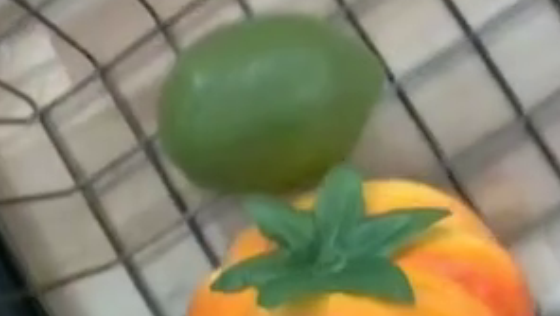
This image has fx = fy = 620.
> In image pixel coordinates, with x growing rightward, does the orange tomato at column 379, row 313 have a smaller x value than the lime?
No.
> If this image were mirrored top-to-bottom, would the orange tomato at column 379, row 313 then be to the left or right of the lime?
Right.
